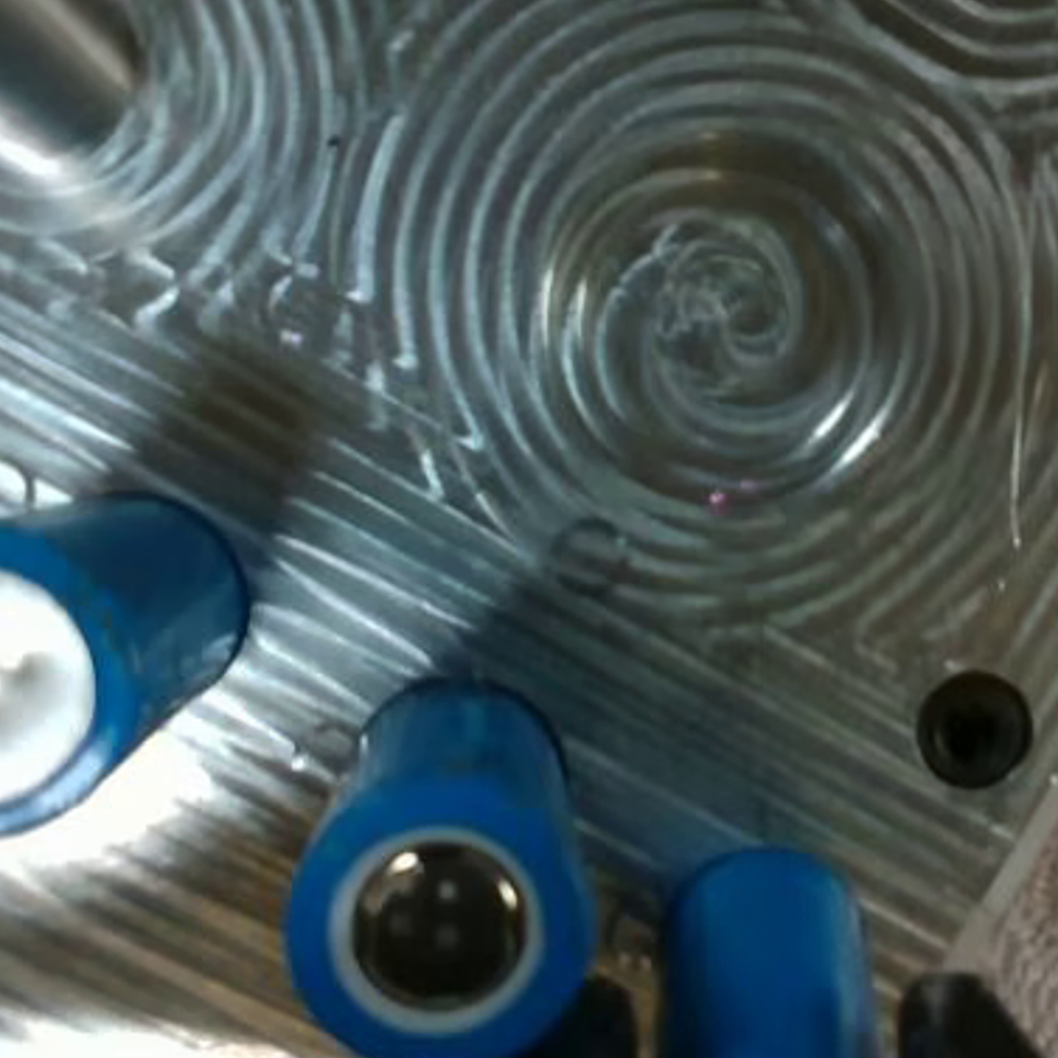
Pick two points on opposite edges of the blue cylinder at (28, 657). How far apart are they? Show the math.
True size ≈ 1.7 cm
Edges: (4, 521), (57, 811)
Size in pixels = √((57 - 4)² + (811 - 521)²) = 295 px
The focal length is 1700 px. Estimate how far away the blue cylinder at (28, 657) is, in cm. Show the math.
Distance = focal length × true size / size in pixels = 1700 × 1.7 / 295 = 9.8 cm
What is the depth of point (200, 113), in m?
0.14
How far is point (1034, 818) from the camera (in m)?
0.15
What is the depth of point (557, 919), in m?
0.10
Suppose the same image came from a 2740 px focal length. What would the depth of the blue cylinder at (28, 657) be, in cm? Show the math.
Distance = focal length × true size / size in pixels = 2740 × 1.7 / 295 = 15.8 cm
